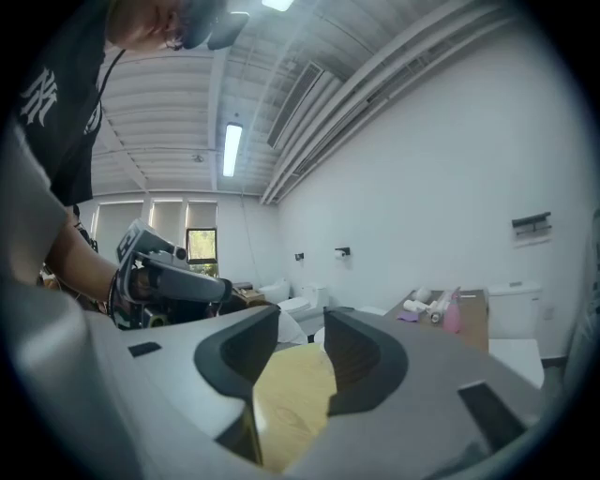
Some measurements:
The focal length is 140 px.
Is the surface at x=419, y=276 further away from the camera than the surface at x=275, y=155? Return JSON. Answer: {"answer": false}
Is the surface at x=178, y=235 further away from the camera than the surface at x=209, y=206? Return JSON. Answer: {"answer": false}
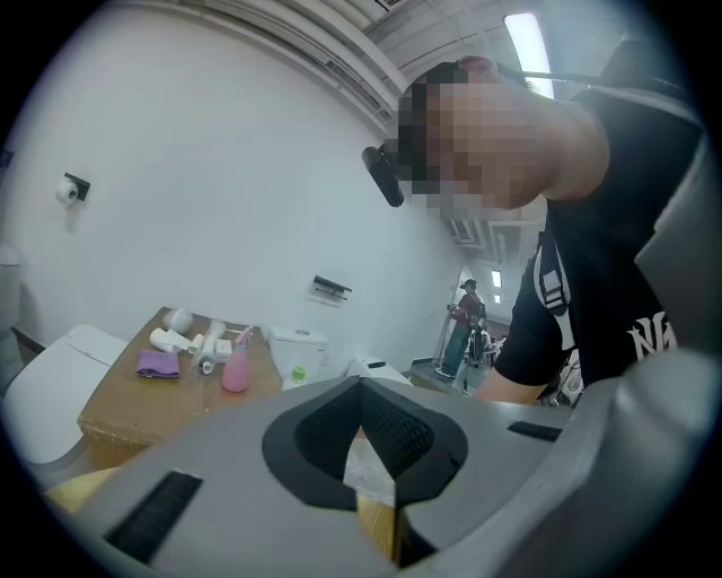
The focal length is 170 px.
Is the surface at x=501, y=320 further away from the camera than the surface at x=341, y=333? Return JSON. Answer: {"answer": true}
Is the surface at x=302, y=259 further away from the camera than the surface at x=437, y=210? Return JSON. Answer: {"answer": false}
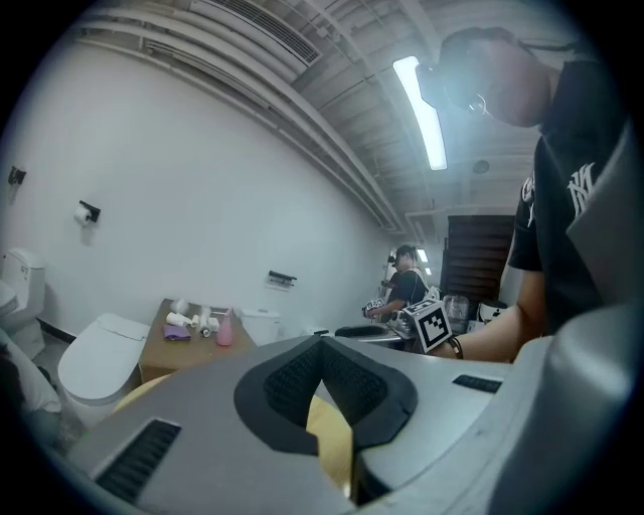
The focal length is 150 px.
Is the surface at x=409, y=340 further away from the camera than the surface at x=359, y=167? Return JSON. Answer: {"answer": false}
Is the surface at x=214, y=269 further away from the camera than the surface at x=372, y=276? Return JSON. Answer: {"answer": false}
